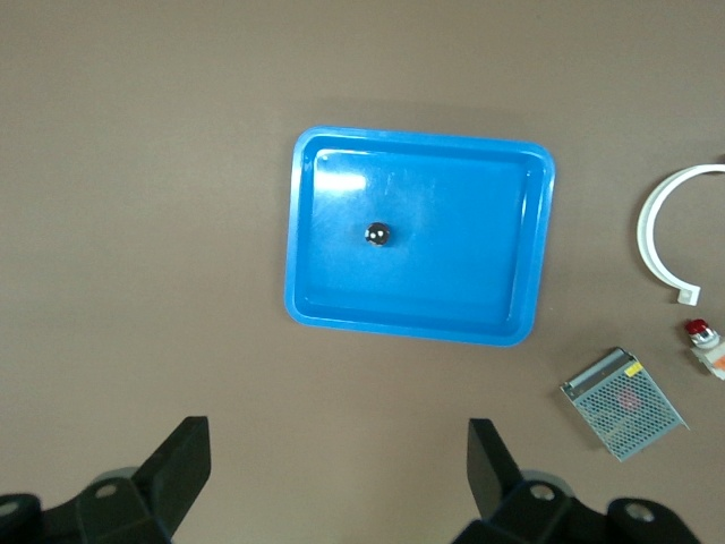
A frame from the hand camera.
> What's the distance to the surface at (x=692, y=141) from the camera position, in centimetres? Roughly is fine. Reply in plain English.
56 centimetres, roughly.
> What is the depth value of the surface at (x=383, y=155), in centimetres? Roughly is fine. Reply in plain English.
Around 59 centimetres.
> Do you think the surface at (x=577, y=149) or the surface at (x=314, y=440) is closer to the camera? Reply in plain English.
The surface at (x=577, y=149), it seems.
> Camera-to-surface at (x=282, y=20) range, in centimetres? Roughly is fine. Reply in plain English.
It's about 57 centimetres away.
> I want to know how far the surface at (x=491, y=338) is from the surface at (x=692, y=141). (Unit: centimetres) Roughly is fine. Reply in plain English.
Roughly 36 centimetres in a straight line.
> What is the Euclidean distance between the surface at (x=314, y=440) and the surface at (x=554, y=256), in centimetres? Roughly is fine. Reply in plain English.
That's roughly 44 centimetres.
